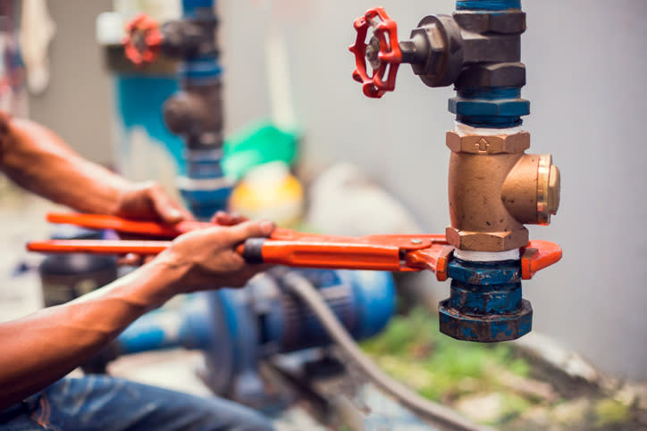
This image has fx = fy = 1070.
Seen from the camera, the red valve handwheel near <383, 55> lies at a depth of 84 cm.
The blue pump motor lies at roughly 157 cm from the camera.
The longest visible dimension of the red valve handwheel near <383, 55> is 7 cm.
